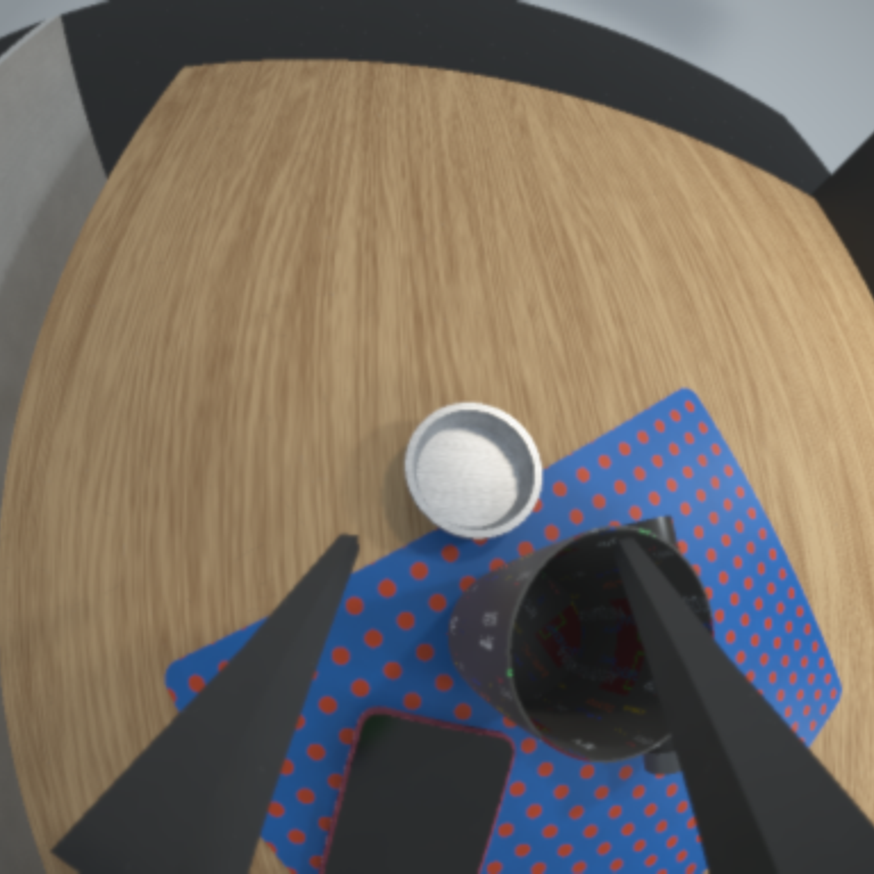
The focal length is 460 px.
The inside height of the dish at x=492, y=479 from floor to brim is 1.3 cm.
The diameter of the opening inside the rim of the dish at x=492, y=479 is 6.2 cm.
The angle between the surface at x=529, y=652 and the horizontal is 0°.
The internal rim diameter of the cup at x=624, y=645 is 7.5 cm.
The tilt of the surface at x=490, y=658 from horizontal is 89°.
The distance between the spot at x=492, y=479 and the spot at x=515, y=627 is 7.7 cm.
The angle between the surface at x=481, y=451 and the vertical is 90°.
